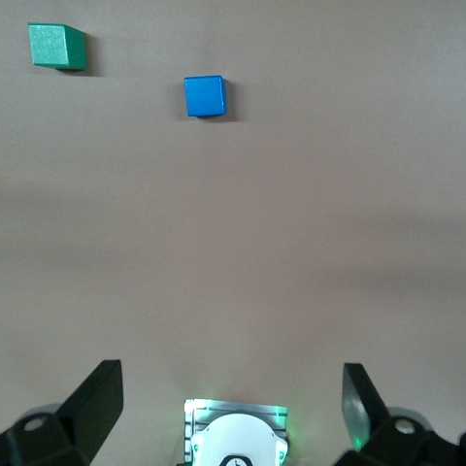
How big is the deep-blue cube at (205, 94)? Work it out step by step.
True size: about 5.2 cm
Endpoints: (204, 75), (207, 116)
Size in the image = sqrt((207 - 204)^2 + (116 - 75)^2) = 41 px
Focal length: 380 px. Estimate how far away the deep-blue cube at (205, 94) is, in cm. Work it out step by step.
Depth = focal length * true size / size in the image = 380 * 5.2 / 41 = 48.2 cm
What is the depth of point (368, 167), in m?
0.570
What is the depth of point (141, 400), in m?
0.718
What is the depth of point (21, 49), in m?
0.530
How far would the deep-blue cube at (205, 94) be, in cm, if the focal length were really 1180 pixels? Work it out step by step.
Depth = focal length * true size / size in the image = 1180 * 5.2 / 41 = 149.7 cm
